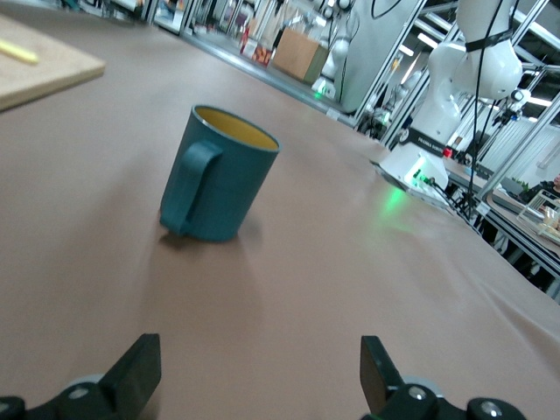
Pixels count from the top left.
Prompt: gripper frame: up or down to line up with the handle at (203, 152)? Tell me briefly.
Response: Move the gripper up.

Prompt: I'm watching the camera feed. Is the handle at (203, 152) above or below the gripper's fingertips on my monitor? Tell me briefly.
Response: The handle at (203, 152) appears above the gripper's fingertips in the photo.

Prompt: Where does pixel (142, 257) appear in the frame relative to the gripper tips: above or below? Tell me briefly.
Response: In the frame, pixel (142, 257) is above the gripper tips.

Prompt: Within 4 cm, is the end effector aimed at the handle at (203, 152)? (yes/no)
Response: No.

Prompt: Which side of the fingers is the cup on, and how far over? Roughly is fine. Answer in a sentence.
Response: Measured left/right from the fingertips, the cup sits 3 cm left.

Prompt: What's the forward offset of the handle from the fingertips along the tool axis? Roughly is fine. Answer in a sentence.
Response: Counting only the direction the gripper points, the handle is ahead of the jaw tips by 8 cm.

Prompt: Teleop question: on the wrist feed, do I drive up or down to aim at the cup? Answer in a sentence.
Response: Judging by the wrist camera, the tool tip reaches alignment with the cup by moving up.

